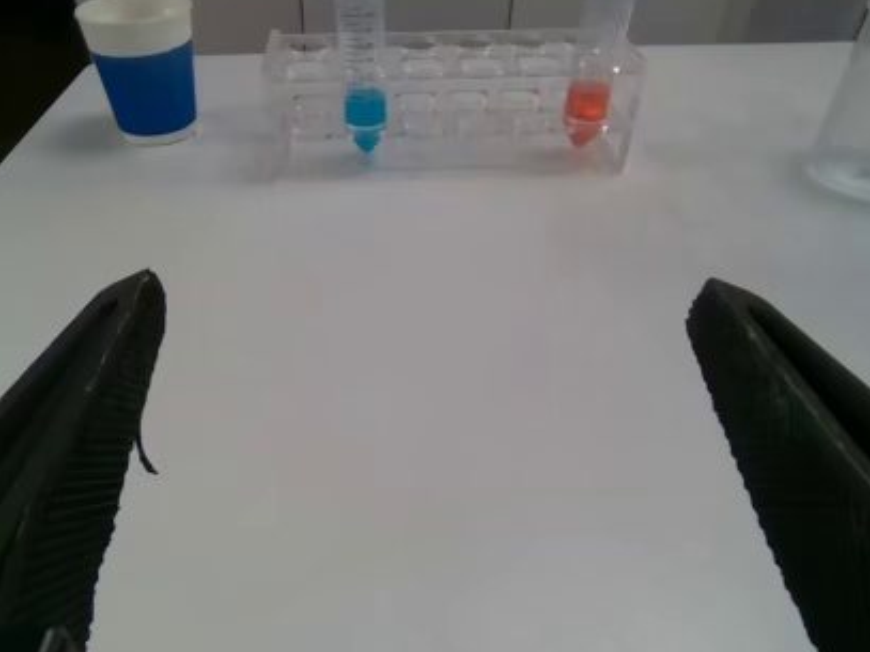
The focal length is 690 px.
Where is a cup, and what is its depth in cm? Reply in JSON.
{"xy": [148, 69], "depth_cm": 46.7}
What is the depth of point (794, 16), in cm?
120.7
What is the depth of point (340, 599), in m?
0.240
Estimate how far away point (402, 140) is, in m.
0.463
